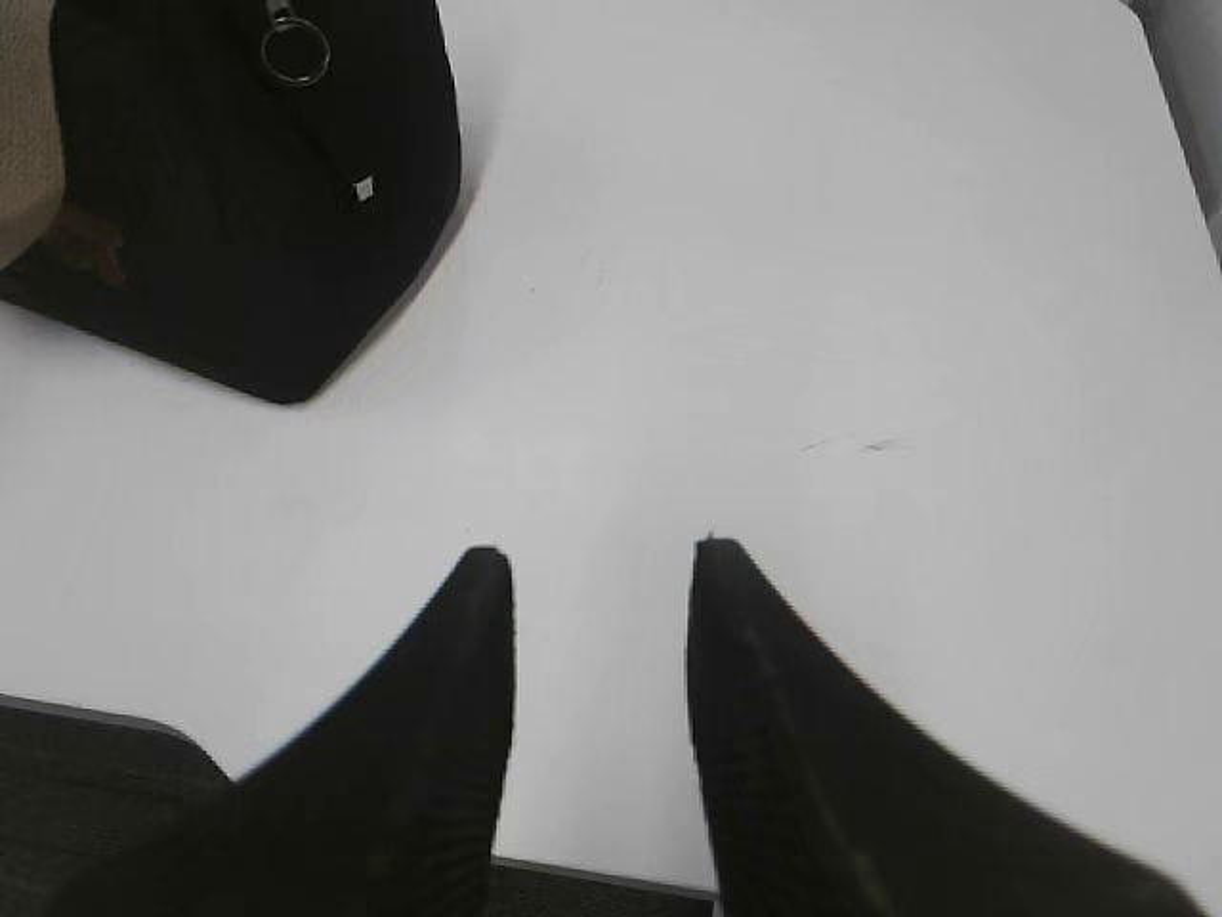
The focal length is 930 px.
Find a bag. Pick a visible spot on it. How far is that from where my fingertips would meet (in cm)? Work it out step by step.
Where the fingertips would meet: pixel (606, 620), depth ≈ 12.1 cm
Bag: pixel (247, 193), depth ≈ 33.7 cm
Forward = object depth − fingertip depth = 33.7 − 12.1 = 21.6 cm
Right of the fingertips ≈ -13.0 cm
Down from the fingertips ≈ -10.8 cm
Straight-line distance = √(forward² + right² + down²) = √(21.6² + (-13.0)² + (-10.8)²) = 27.4 cm
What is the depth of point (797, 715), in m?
0.08
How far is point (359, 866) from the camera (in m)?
0.06
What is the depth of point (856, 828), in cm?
6.4
